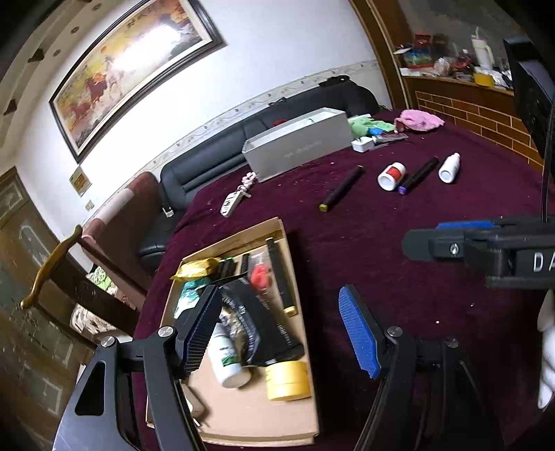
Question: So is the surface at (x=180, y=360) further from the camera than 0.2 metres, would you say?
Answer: No

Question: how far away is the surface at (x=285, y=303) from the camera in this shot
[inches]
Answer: The surface at (x=285, y=303) sits about 9.4 inches away.

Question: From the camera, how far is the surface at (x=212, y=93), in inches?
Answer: 52.8 inches from the camera.

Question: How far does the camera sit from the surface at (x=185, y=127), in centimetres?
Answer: About 147.1 centimetres from the camera.

